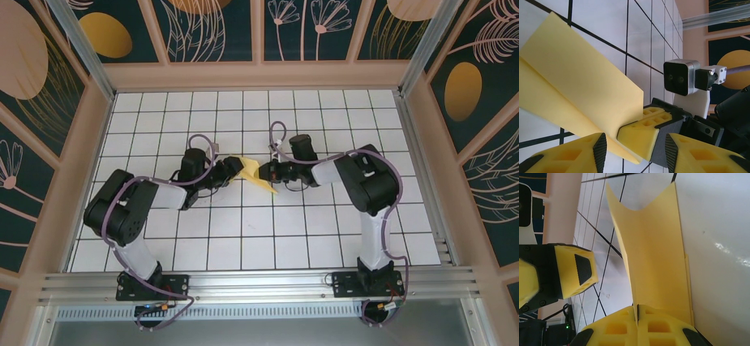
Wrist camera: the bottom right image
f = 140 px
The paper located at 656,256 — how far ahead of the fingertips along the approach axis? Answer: 0.043 metres ahead.
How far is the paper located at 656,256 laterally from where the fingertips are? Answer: Just about 0.016 metres to the right.
